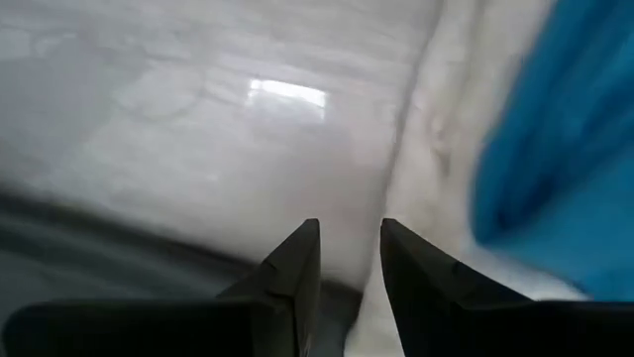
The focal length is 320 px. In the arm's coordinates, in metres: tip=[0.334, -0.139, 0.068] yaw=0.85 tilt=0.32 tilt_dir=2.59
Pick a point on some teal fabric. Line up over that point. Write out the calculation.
Teal fabric: pixel (573, 118)
Spot straight below the gripper: (346, 210)
Offset right in the picture ≈ 0.111 m
Offset up in the picture ≈ 0.047 m
Picture right, in the arm's axes = (cos(yaw), sin(yaw)) = (cos(0.85), sin(0.85)) = (0.660, 0.751)
Picture up, in the arm's axes = (-sin(yaw), cos(yaw)) = (-0.751, 0.660)
Move = offset right × picture right + offset up × picture up = 0.111 × (0.660, 0.751) + 0.047 × (-0.751, 0.660) = (0.038, 0.114) m
Target = tip + move = (0.334, -0.139) + (0.038, 0.114) = (0.372, -0.025) m
Length of the move = √(0.038² + 0.114²) = 0.120 m
Already lined up (within 0.02 m)? 0.120 ≥ 0.02, so no
